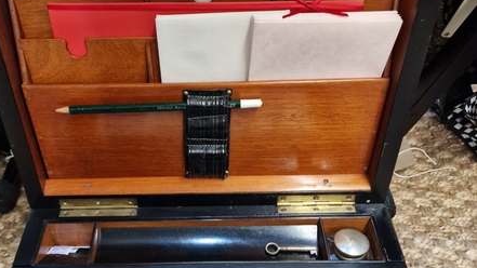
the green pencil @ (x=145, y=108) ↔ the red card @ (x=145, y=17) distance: 7.9 cm
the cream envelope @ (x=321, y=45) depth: 68.2 cm
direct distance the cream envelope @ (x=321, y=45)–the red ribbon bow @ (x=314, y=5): 3.3 cm
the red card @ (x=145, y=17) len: 24.8 cm
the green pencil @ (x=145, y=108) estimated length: 17.5 cm
